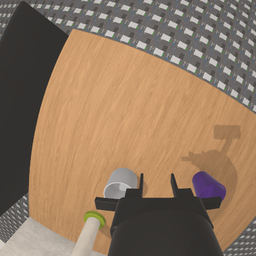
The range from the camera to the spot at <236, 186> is 0.443 m.
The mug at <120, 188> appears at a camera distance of 0.492 m.
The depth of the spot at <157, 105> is 0.434 m.
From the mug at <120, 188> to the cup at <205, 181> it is 0.281 m.
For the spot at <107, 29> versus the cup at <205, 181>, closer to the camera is the cup at <205, 181>.
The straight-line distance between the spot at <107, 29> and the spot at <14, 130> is 1.221 m.
